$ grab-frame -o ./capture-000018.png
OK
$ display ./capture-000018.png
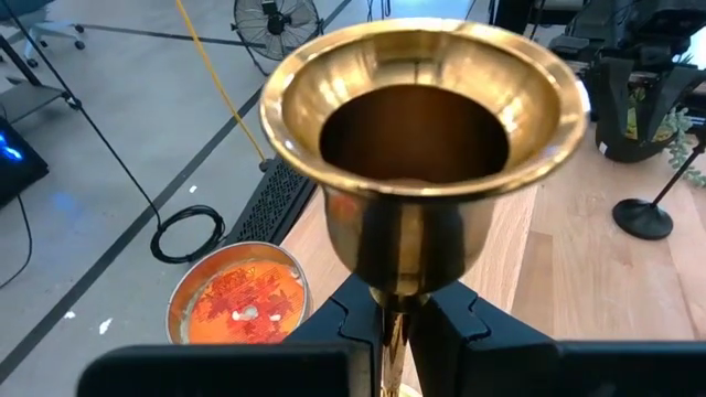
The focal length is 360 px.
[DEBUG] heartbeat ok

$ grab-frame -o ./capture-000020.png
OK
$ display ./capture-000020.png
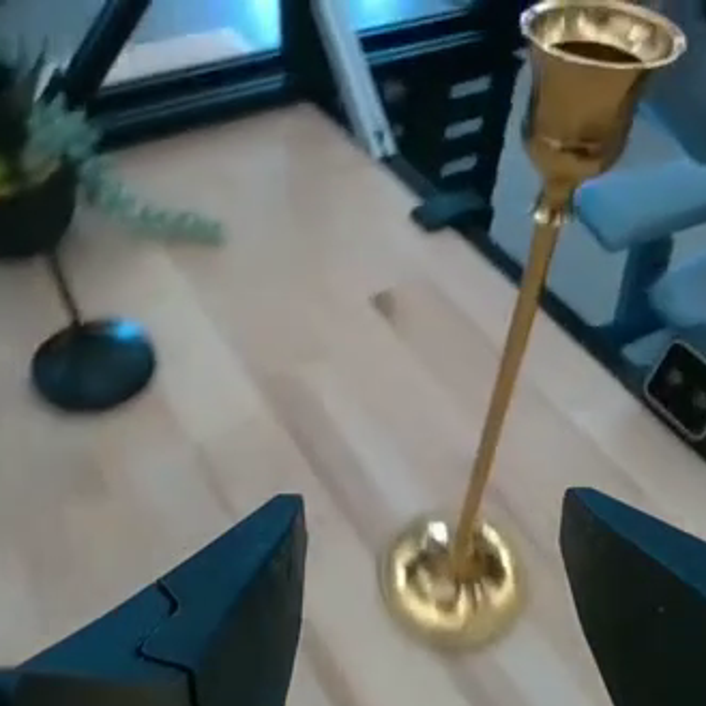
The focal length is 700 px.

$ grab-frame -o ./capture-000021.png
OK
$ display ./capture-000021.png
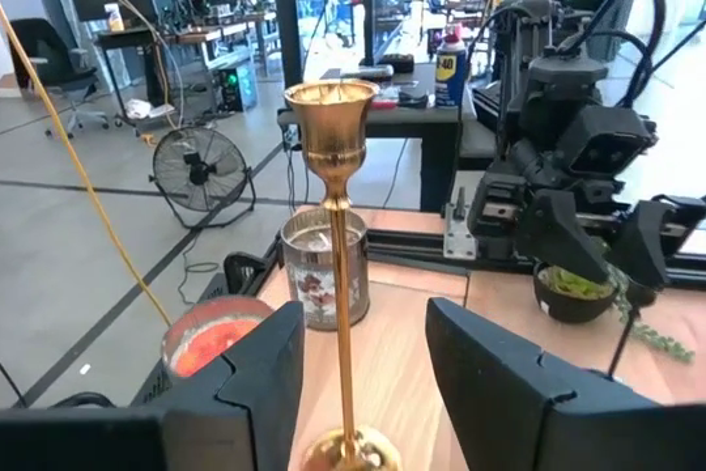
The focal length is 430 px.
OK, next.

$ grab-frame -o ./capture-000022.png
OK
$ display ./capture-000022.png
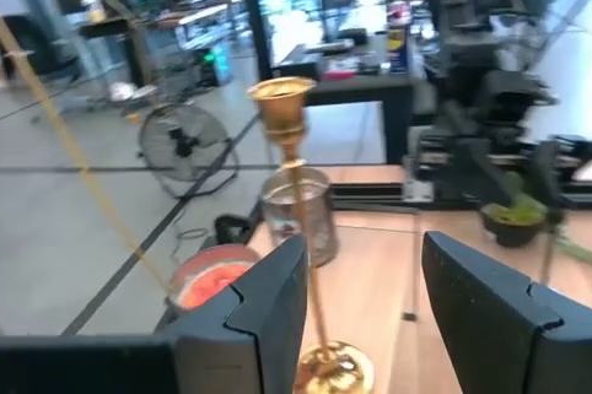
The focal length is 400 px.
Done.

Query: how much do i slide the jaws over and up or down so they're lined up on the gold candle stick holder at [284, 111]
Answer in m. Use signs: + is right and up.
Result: -0.032, +0.018
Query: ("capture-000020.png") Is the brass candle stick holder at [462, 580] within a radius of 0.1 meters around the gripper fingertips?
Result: no
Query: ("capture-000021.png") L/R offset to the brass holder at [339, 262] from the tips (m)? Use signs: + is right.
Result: -0.003
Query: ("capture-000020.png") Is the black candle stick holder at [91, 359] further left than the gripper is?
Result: yes
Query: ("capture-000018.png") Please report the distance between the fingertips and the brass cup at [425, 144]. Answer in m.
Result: 0.042
